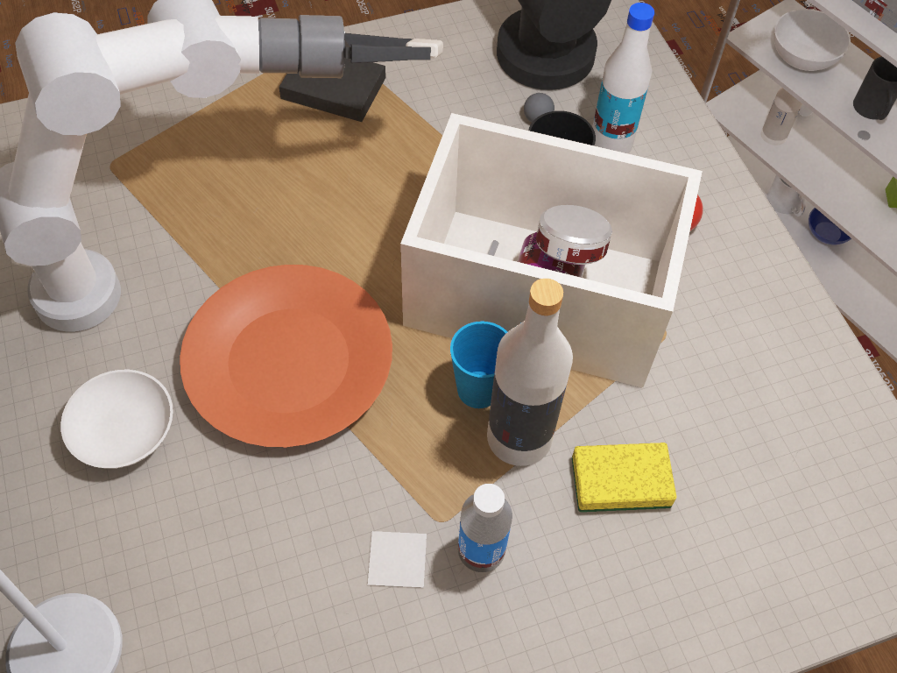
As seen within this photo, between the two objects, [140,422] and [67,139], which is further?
[140,422]

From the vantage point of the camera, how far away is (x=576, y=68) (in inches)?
57.15

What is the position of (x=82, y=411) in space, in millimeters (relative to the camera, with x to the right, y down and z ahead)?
(-420, 86, 1177)

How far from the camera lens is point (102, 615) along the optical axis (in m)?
1.054

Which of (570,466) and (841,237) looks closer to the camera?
(570,466)

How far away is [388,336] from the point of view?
1.226m

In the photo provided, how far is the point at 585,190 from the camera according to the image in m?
1.244

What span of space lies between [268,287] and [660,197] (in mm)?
489

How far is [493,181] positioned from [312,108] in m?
0.325

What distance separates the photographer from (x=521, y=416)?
1065 millimetres

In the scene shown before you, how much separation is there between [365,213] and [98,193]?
0.356m

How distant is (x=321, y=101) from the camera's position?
142.5 cm

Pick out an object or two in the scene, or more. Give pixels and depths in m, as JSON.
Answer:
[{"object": "bottle", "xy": [484, 528], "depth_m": 1.009}, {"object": "tile", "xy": [397, 559], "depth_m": 1.108}]

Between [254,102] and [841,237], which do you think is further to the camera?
[841,237]

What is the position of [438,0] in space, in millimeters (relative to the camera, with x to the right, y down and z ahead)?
(-28, -944, 2882)

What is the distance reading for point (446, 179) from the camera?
3.992 feet

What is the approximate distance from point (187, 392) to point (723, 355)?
0.641 meters

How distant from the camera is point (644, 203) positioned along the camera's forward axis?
48.57 inches
